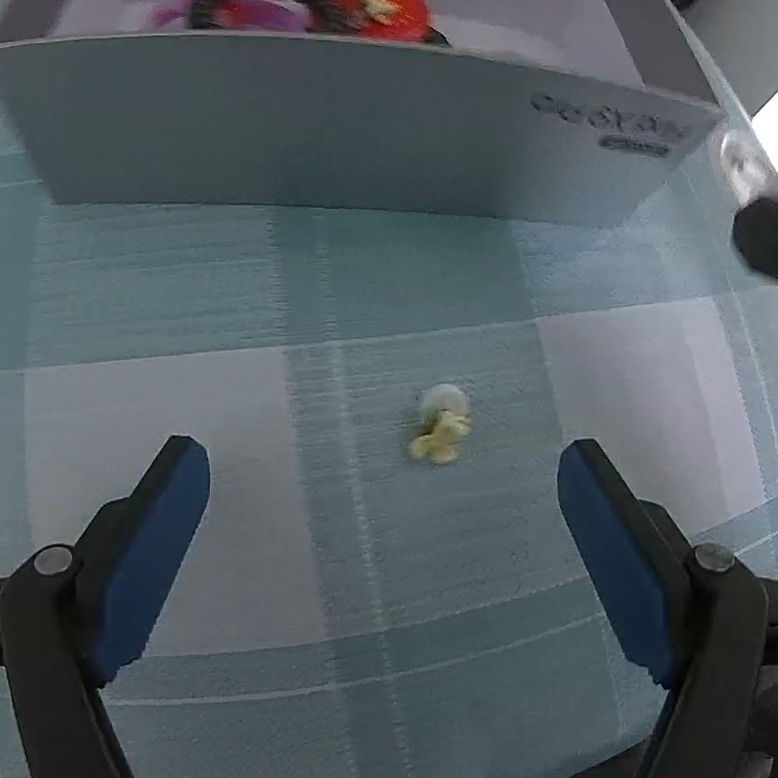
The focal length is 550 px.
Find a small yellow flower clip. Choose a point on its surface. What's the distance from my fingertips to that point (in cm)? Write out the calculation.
Where the fingertips would meet: at (379, 452), depth ~ 13.1 cm
Small yellow flower clip: at (439, 428), depth ~ 13.0 cm
Ahead = object depth - fingertip depth = 13.0 - 13.1 = -0.1 cm
Right of the fingertips ~ 1.5 cm
Down from the fingertips ~ -0.6 cm
Total distance = sqrt(ahead**2 + right**2 + down**2) = sqrt((-0.1)**2 + 1.5**2 + (-0.6)**2) = 1.6 cm
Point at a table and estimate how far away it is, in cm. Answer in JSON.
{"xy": [167, 325], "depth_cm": 13.4}
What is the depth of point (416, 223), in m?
0.158
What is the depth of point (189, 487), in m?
0.098
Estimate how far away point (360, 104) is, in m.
0.115
